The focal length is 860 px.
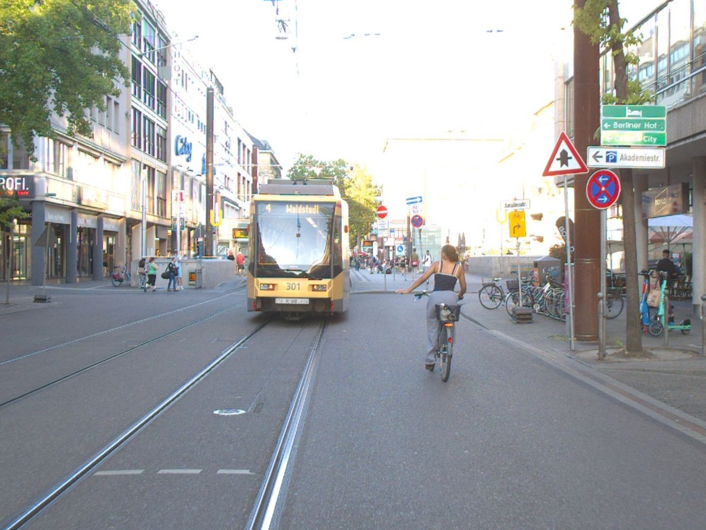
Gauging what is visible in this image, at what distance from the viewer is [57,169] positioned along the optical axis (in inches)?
1752

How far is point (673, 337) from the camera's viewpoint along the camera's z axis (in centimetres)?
1647

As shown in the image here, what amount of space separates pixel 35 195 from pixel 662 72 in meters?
31.0

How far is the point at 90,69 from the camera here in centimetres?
2580

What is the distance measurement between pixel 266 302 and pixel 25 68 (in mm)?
8801

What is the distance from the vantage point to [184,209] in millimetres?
70606

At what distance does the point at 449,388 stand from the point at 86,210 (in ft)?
136

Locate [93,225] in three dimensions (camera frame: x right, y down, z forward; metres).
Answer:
(-15.29, -2.21, 51.12)

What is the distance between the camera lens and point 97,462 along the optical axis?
667 centimetres

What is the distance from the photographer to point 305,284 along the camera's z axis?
1950 centimetres

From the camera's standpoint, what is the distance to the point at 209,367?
41.4ft

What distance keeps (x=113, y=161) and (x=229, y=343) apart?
136ft

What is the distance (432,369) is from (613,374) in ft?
8.96

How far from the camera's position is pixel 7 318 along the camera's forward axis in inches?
830

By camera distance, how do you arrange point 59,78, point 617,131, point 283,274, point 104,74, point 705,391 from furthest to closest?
1. point 104,74
2. point 59,78
3. point 283,274
4. point 617,131
5. point 705,391

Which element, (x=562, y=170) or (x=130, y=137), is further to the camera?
(x=130, y=137)

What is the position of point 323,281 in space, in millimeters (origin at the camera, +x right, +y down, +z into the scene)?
(-672, 349, 19662)

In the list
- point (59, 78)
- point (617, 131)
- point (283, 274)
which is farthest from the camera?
point (59, 78)

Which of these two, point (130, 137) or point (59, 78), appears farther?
point (130, 137)

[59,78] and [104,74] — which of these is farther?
[104,74]

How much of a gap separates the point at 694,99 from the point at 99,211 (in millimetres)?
39380

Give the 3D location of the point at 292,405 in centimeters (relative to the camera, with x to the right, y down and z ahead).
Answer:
(-65, 144, 928)

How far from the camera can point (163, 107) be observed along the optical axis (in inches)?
2713
